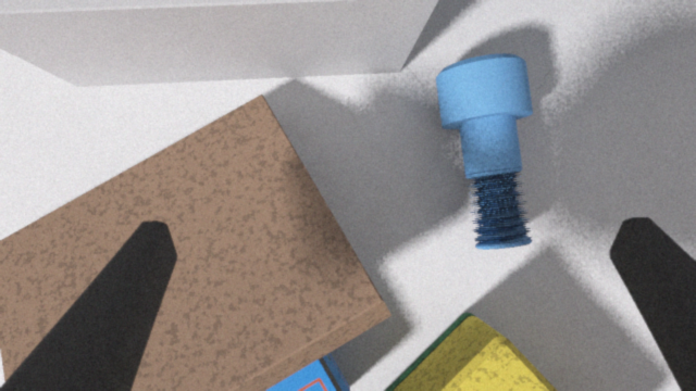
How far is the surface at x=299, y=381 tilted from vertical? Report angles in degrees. 90
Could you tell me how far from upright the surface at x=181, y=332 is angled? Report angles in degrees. 60
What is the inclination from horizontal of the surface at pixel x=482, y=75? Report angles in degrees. 17
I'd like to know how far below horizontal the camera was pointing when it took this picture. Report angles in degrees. 87
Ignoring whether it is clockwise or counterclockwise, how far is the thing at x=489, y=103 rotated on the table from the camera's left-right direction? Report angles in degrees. 83
